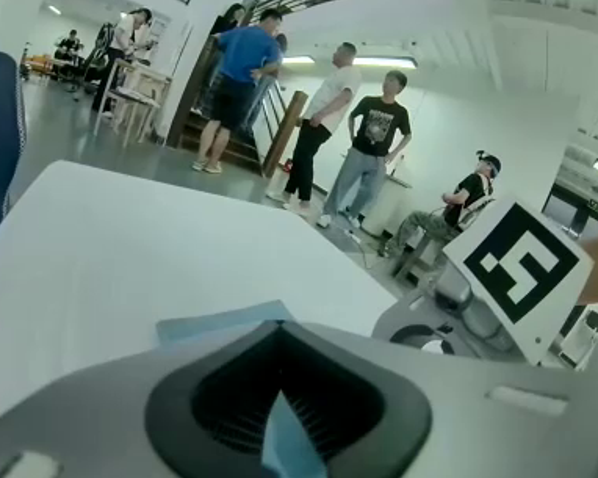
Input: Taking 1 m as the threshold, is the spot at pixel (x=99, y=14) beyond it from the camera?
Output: Yes.
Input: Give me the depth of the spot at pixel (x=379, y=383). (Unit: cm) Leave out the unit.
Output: 6.2
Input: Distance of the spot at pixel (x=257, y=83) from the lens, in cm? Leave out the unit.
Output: 187.5
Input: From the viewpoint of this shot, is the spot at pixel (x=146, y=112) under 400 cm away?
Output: Yes.
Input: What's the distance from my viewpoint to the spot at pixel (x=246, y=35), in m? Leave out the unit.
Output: 1.603
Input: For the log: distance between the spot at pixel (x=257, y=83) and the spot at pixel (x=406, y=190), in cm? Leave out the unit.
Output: 207.8
